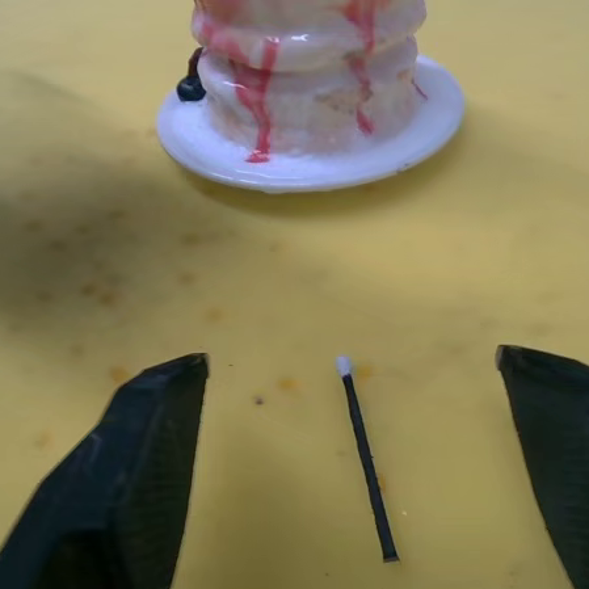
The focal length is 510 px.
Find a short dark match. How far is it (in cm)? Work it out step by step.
Pixel: (367, 458)
Edge pixels: (341, 355), (392, 562)
Size in the image = sqrt((392 - 341)^2 + (562 - 355)^2) = 213 px
True size: about 5.0 cm
Distance = focal length * true size / size in the image = 510 * 5.0 / 213 = 12.0 cm
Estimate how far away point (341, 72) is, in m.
0.158
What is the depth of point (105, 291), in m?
0.154
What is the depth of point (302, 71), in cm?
15.6
